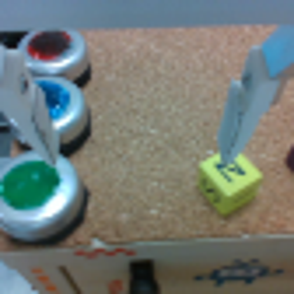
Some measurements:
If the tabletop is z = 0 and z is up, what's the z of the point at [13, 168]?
Around 4.1 cm
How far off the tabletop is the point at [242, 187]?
Around 3.3 cm
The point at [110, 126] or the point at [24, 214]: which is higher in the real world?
The point at [24, 214]
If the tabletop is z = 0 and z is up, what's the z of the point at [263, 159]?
Around 0.0 cm
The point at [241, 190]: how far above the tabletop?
Around 3.1 cm
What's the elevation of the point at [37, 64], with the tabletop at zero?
Around 3.8 cm
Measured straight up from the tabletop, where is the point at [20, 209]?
Around 3.6 cm
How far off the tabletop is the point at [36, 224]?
Around 3.0 cm
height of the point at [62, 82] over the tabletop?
Around 4.2 cm
